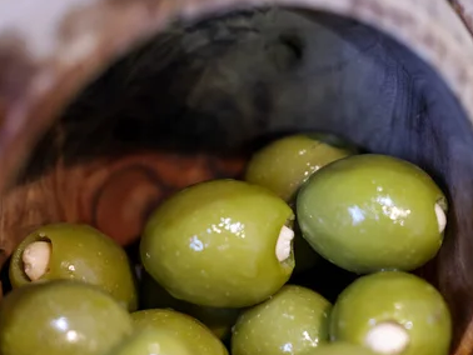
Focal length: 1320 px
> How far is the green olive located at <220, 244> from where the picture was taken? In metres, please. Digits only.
0.235
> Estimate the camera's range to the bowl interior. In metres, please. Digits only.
0.261
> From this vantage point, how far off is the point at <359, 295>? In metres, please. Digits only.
0.232
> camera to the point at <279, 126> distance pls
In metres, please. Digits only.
0.263
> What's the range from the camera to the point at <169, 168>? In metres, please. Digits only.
0.263
